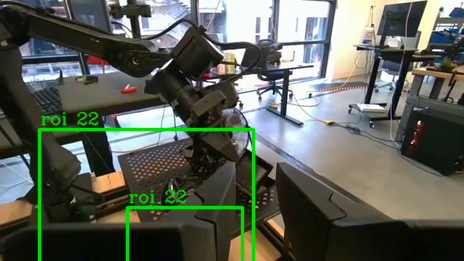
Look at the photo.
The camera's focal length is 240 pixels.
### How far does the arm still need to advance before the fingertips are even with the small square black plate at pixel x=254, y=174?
Around 250 millimetres

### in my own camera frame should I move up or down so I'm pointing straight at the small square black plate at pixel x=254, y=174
Down

